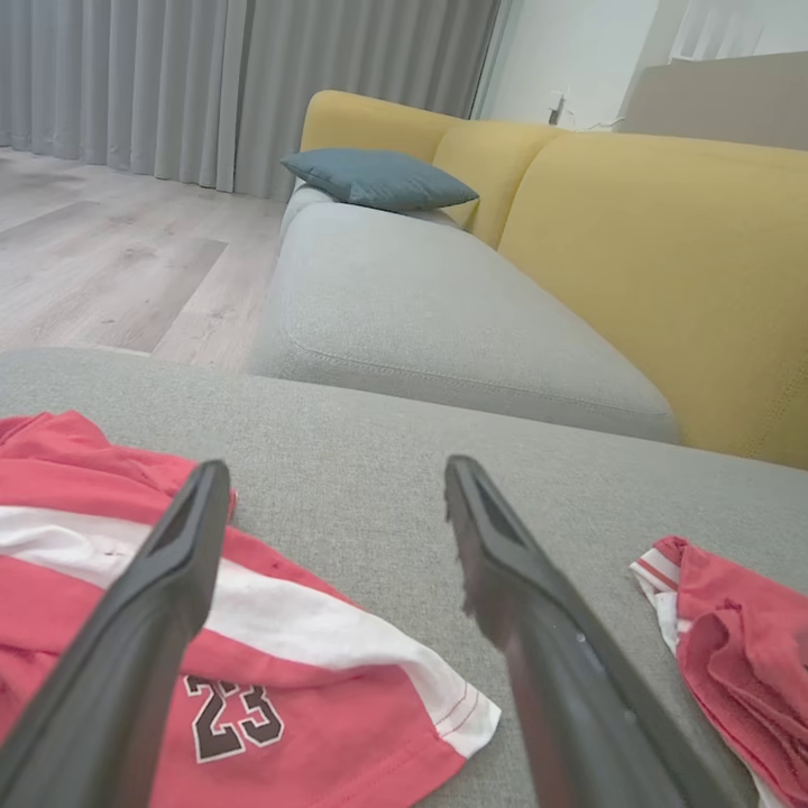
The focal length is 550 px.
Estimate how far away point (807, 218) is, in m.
0.632
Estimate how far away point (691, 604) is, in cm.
26.3
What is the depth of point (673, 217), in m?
0.864
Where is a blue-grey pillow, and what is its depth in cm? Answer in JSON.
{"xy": [385, 181], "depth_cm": 163.3}
